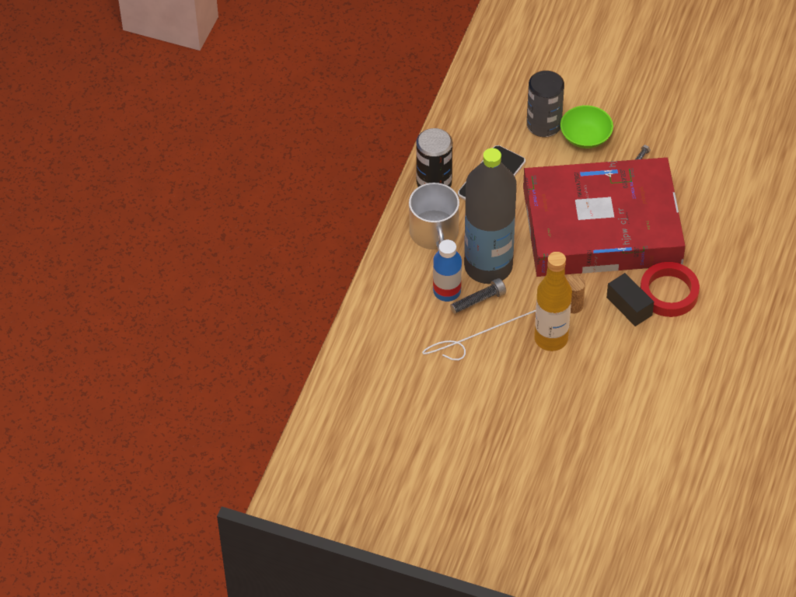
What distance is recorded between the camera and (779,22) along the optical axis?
4.74m

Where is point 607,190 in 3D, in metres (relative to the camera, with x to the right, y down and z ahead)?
(0.380, -0.197, 4.425)

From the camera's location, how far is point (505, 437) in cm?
418.6

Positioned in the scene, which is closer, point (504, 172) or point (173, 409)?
point (504, 172)

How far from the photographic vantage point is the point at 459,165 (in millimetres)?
4538

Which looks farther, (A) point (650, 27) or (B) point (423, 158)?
(A) point (650, 27)

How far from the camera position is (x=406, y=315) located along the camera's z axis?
4339 mm

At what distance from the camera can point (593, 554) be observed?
4049 mm

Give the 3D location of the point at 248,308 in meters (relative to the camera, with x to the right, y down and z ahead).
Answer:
(-0.334, 0.023, 5.456)

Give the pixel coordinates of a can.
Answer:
[545,103]

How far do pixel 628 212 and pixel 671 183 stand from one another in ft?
0.35

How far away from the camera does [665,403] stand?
4223mm

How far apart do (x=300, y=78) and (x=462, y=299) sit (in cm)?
165.0

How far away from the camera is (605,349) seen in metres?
4.29

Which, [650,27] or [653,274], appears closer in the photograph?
[653,274]

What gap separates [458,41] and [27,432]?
1.47 m

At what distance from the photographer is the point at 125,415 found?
17.362 feet

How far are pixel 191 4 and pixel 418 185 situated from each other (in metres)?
1.47
